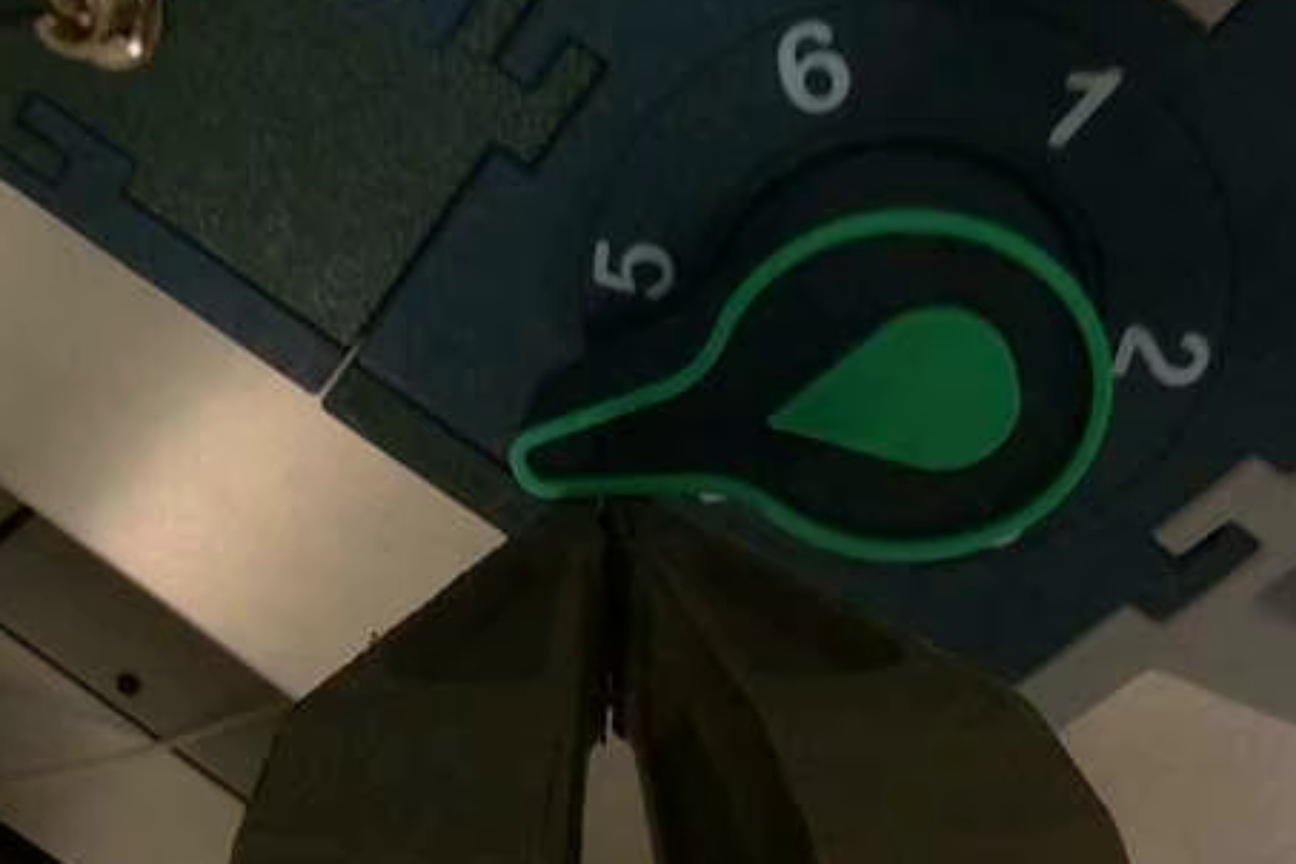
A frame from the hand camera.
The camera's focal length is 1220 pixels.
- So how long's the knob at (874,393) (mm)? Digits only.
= 58
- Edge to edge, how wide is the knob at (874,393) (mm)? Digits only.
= 39
